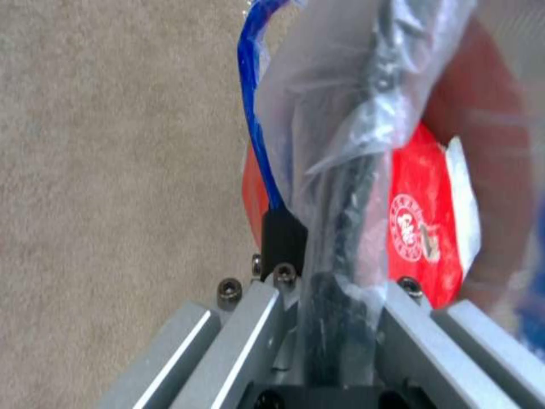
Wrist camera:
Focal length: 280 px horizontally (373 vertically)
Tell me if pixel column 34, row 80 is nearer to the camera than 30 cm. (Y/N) N
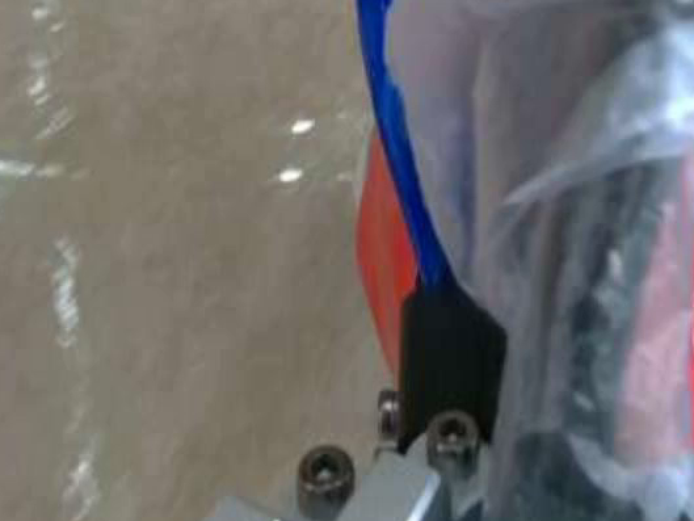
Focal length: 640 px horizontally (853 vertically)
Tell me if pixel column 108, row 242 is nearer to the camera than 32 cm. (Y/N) N
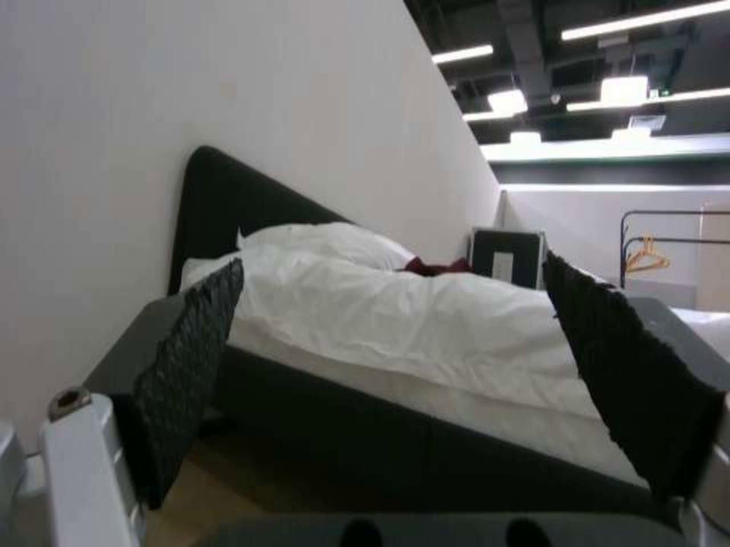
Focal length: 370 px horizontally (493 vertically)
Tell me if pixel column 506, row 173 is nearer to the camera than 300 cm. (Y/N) N
